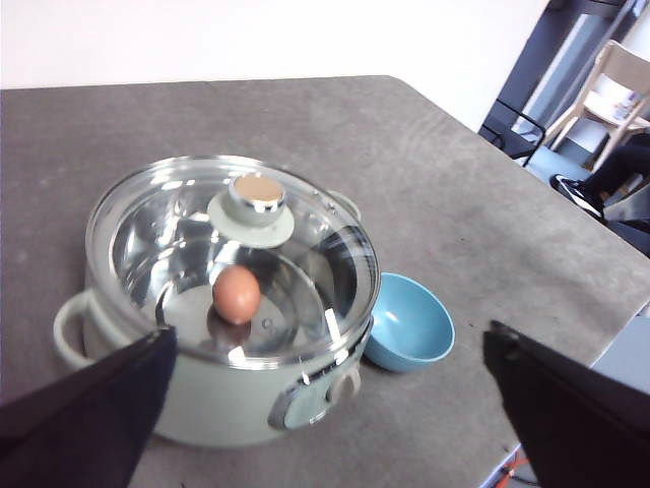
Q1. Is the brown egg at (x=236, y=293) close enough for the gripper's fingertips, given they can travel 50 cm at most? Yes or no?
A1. yes

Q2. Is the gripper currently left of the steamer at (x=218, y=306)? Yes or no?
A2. no

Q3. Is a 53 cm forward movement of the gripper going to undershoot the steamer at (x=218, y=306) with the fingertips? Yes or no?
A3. no

